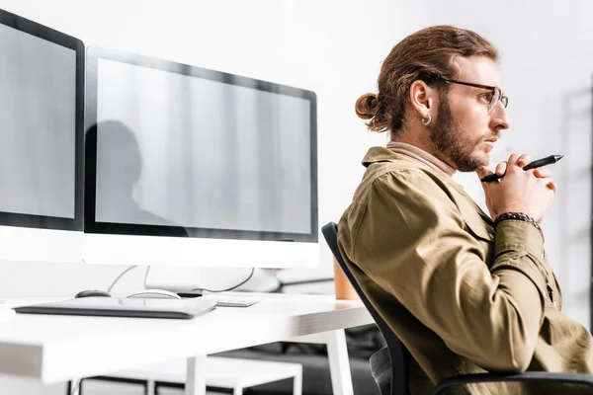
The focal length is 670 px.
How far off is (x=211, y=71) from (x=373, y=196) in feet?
2.23

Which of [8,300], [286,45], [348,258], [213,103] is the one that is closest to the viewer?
[348,258]

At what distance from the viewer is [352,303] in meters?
1.45

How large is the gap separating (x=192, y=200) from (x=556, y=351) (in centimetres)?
81

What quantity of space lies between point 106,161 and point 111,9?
1.03 metres

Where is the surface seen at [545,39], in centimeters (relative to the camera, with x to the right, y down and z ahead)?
(141, -89, 380)

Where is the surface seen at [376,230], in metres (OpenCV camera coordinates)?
(0.12, 0.05, 1.02)

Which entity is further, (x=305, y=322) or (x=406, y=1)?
(x=406, y=1)

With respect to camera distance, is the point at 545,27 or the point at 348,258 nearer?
the point at 348,258

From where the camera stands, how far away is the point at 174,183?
4.85 feet

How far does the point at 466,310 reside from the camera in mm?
934

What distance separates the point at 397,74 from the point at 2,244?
2.63 feet

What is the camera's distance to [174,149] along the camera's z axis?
149cm

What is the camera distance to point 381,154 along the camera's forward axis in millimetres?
1219

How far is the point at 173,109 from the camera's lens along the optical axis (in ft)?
4.91

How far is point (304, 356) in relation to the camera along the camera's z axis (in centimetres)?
260

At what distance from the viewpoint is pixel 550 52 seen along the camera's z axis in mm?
3803

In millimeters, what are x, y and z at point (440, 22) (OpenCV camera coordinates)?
(811, -989, 3791)

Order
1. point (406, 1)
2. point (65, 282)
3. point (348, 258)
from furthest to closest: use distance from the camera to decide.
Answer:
point (406, 1)
point (65, 282)
point (348, 258)

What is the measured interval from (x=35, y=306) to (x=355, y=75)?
8.52 feet

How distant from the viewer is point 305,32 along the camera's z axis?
3186mm

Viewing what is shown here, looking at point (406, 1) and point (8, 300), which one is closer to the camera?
point (8, 300)

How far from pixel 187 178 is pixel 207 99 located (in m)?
0.20
